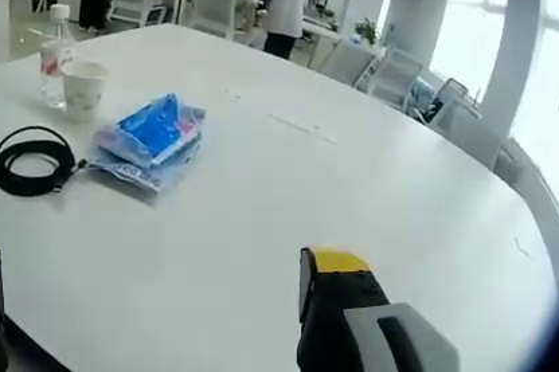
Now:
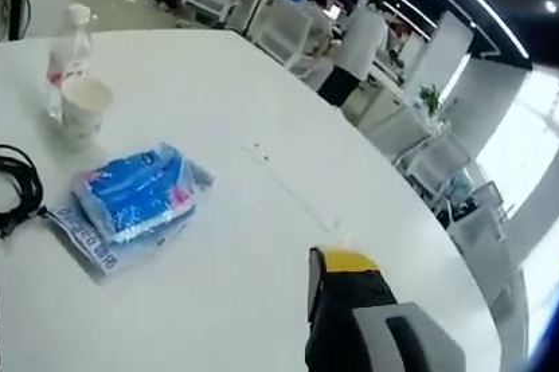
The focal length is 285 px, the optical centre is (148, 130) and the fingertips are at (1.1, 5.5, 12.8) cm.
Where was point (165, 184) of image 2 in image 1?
[170, 121]
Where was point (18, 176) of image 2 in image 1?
[45, 151]
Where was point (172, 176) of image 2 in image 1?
[172, 115]
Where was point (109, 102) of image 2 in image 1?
[105, 74]
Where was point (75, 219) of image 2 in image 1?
[112, 162]
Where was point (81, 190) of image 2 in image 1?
[106, 140]
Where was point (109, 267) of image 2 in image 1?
[157, 185]
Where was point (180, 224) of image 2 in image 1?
[195, 146]
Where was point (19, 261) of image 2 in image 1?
[72, 208]
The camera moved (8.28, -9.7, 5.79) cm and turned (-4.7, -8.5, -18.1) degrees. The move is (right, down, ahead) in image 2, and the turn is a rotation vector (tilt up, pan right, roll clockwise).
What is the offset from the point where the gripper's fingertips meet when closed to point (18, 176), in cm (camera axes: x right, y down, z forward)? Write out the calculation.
In image 1: (45, 151)
Lens distortion: too large to triangulate
Depth ≈ 32.7 cm
Right of the camera ≈ -16.4 cm
Down from the camera ≈ 5.8 cm
Offset = (right, down, depth) - fingertips = (-16.4, 5.8, 32.7) - (1.1, 5.5, 12.8) = (-17.5, 0.3, 19.9) cm
Would closing now pinch that exact spot? no
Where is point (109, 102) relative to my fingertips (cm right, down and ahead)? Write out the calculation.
In image 1: (105, 74)
Lens distortion: small
Without the rotation = (105, 74) rotated by (4.7, 8.5, 18.1) degrees = (170, 46)
Parallax in x = 170 - 109 = 61 px
Pixels from centre = 170 - 148 = 22 px
Depth = (focal length · move right - pixels from centre · move ahead) / parallax = (285 · 8.28 - 22 · 5.79) / 61 = (2359.8 - 127.38) / 61 = 2232.42 / 61 = 36.6 cm
Right of the camera = (x - centre x) · depth / focal length = (109 - 148) · 36.6 / 285 = -5.0 cm
Down from the camera = (y - centre y) · depth / focal length = (102 - 130) · 36.6 / 285 = -3.6 cm
Offset = (right, down, depth) - fingertips = (-5.0, -3.6, 36.6) - (1.1, 5.5, 12.8) = (-6.1, -9.1, 23.8) cm
Would closing now pinch that exact spot? no
